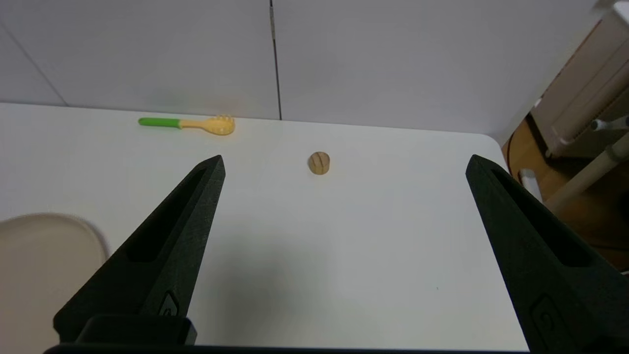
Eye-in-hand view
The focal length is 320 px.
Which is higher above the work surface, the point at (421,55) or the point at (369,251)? The point at (421,55).
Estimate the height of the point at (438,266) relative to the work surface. 0 millimetres.
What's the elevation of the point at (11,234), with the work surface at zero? 18 millimetres.
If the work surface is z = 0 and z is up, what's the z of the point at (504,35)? 191 millimetres.
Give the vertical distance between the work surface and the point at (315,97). 59 millimetres.
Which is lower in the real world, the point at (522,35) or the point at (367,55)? The point at (367,55).
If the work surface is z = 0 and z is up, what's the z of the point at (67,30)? 151 millimetres.
